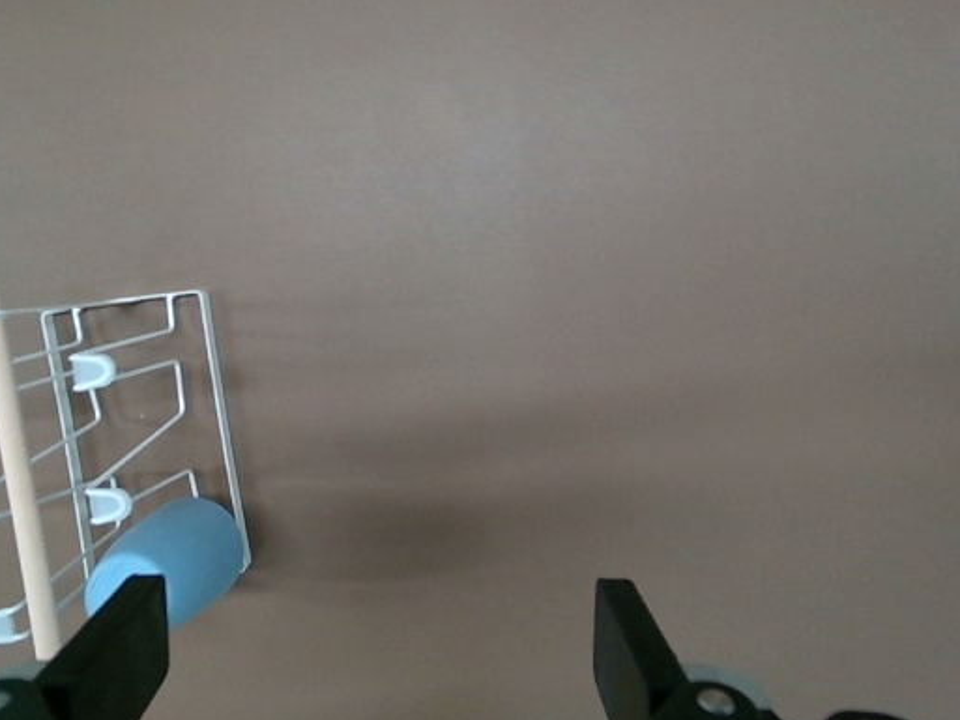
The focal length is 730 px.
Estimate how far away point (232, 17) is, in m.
0.545
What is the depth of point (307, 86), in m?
0.547
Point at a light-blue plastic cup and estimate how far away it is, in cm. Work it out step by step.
Location: (186, 543)
Endpoints: (131, 528), (198, 613)
Span in pixels = sqrt((198 - 131)^2 + (613 - 528)^2) = 108 px
Real span ≈ 7.1 cm
Distance = focal length * real span / span in pixels = 730 * 7.1 / 108 = 48.0 cm
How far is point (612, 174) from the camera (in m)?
0.540
